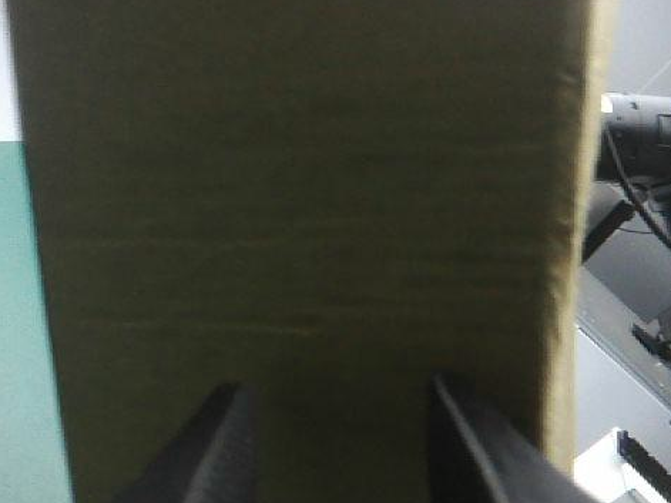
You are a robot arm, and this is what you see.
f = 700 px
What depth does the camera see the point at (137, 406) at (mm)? Looks like 137 mm.
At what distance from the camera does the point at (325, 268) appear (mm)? Maybe 119 mm.
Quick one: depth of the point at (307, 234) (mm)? It's about 119 mm away.
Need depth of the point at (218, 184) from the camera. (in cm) About 12.1 cm.
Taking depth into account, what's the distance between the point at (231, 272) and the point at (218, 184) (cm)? approx 1.6 cm
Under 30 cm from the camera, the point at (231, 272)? yep
